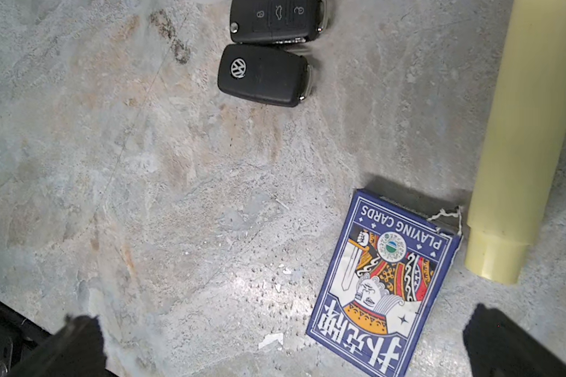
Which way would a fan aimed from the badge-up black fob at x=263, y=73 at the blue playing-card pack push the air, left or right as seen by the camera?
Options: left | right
right
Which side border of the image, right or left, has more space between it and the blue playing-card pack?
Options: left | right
left
